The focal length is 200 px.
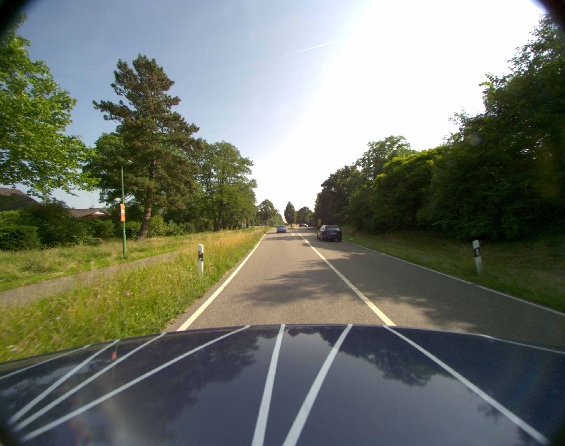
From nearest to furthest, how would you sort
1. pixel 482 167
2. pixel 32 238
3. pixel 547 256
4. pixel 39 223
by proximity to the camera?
pixel 547 256 < pixel 482 167 < pixel 32 238 < pixel 39 223

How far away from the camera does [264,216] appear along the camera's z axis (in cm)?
6733

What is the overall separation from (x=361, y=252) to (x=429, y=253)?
333 cm

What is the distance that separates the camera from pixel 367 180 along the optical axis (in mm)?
26786

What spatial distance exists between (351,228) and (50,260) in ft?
105

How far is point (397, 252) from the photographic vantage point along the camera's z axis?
38.2 ft

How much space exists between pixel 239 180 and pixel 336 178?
67.6 feet

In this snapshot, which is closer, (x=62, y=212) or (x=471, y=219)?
(x=471, y=219)

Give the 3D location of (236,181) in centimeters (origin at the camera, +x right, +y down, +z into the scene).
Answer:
(-943, -886, 3980)

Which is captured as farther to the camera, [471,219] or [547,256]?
[471,219]

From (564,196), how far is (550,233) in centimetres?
147

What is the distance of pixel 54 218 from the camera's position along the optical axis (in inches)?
623

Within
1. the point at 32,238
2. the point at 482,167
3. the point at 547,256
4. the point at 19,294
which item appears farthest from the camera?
the point at 32,238

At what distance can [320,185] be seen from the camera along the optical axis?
45.1 metres

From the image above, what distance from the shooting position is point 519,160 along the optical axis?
8.31 m

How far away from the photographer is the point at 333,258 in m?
9.59

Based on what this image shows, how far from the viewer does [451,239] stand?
1159 centimetres

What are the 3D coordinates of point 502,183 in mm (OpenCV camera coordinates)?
(9794, -1863, 8860)

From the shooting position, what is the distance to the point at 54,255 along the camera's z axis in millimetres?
9909

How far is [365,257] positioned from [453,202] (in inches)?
211

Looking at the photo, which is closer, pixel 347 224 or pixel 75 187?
pixel 75 187

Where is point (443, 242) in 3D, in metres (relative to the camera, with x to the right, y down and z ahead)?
(9.57, 1.05, 11.86)

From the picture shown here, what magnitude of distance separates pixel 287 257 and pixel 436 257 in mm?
7178
